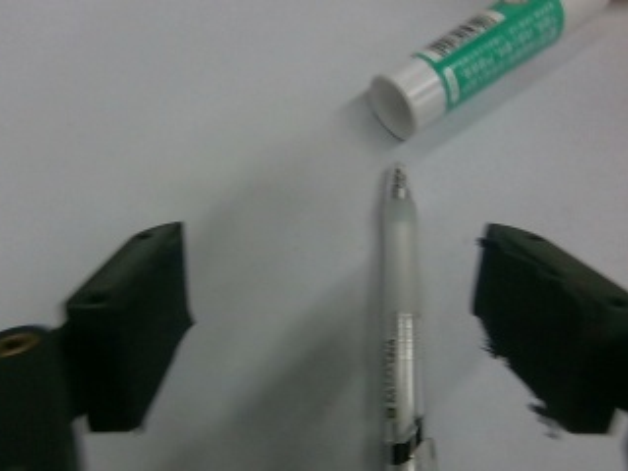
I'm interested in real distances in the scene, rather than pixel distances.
Report the point-to-point distance between pixel (458,99) and pixel (271,124). A rough figure will do.
70 mm
Tell me the distance from the viewpoint to pixel (411,436). A rough figure will do.
123 mm
camera to pixel (458,99) distance pls
A rough figure will do.
156 mm
Pixel (627,38) and pixel (324,426): which one is nearer to the camera?
Pixel (324,426)
